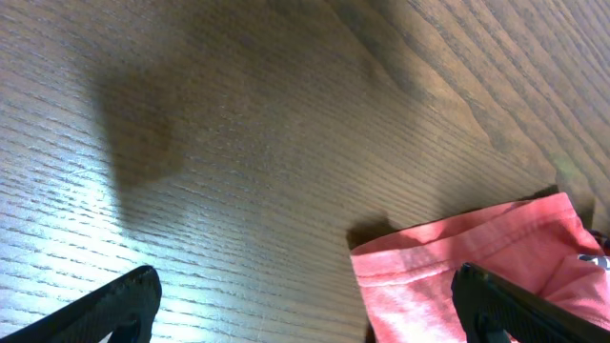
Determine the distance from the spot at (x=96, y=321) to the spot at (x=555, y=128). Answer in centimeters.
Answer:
28.2
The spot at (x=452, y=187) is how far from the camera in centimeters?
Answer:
19.9
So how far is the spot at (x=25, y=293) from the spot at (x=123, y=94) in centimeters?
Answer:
9.2
